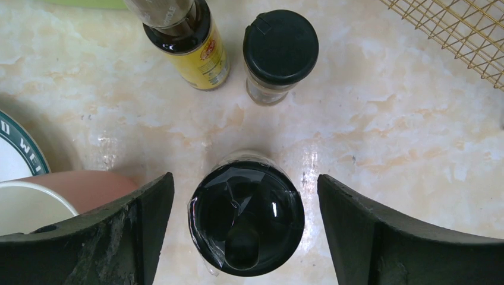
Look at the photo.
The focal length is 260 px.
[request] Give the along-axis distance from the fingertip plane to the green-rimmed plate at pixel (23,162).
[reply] 0.056 m
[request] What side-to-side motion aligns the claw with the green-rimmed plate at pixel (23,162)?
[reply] left: 0.204 m
